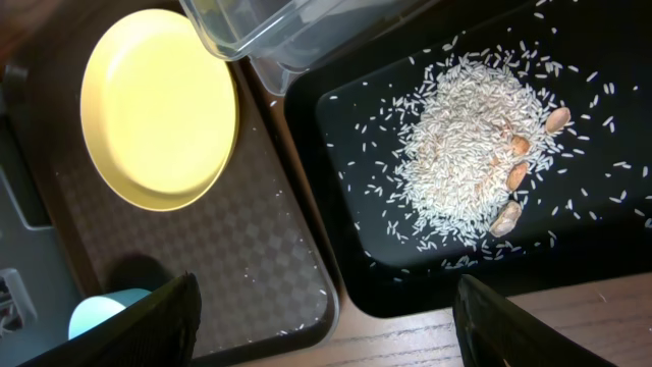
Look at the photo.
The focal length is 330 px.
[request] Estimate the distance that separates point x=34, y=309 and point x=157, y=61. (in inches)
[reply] 11.4
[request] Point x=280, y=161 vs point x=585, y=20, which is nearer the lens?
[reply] point x=585, y=20
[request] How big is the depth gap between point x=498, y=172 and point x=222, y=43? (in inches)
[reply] 1.9
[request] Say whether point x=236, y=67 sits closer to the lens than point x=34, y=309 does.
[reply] Yes
